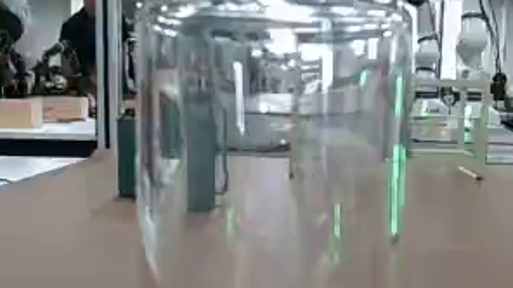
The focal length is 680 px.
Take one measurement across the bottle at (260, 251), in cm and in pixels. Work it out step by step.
Real size ~ 4.1 cm
Opposite edges: (144, 251), (392, 253)
Apparent size = sqrt((392 - 144)**2 + (253 - 251)**2) = 248 px
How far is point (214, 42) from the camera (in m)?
0.102
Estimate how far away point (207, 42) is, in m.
0.102
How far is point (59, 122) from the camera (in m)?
2.534
